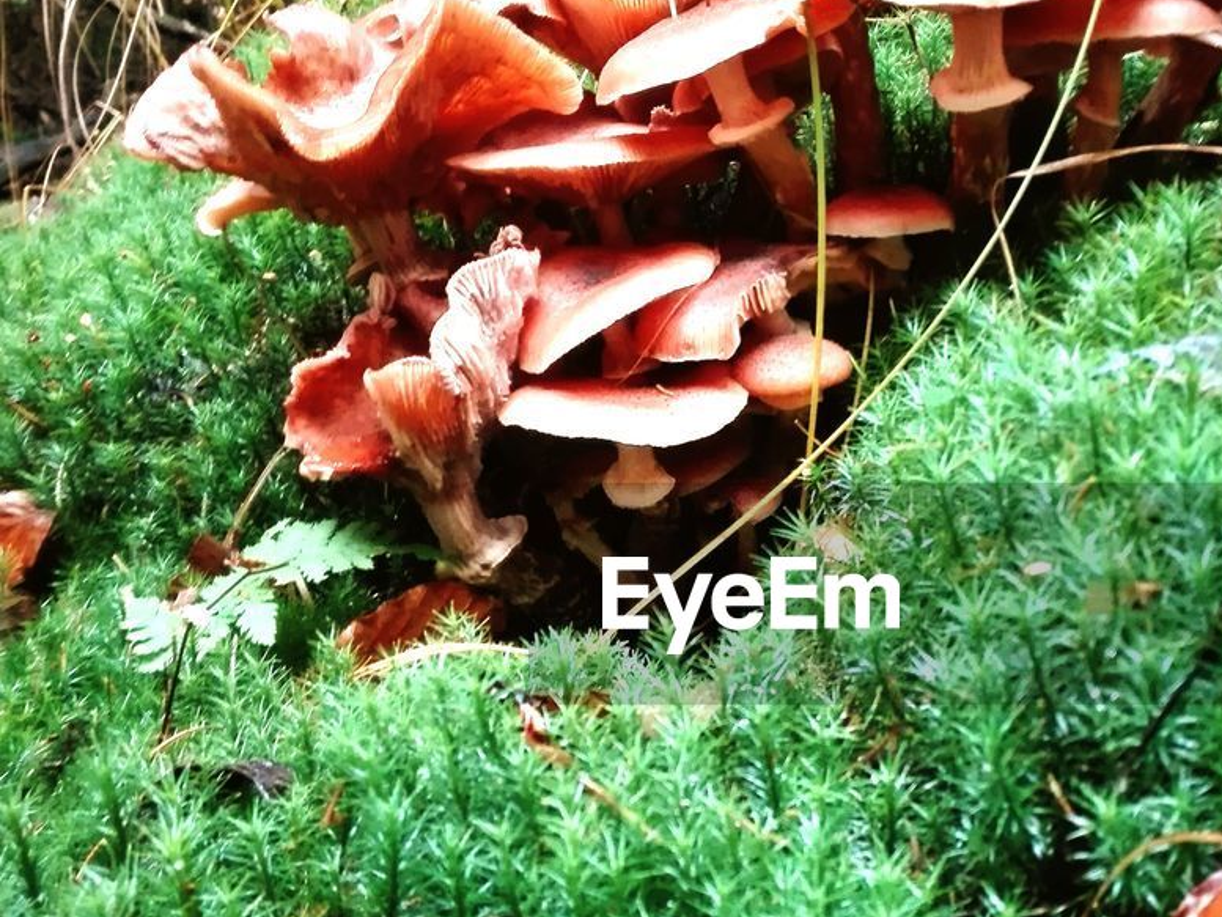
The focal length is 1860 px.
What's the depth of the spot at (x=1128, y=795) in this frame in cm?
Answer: 25.0 cm
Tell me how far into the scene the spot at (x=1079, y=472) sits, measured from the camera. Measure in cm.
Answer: 27.6 cm
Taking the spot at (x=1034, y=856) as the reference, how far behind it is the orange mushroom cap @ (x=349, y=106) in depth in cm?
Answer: 11.0 cm
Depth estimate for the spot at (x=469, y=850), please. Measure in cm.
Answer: 25.9 cm
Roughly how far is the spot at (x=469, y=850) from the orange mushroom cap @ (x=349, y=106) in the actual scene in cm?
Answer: 17.2 cm
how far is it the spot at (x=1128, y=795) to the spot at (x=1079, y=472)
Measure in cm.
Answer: 5.2 cm
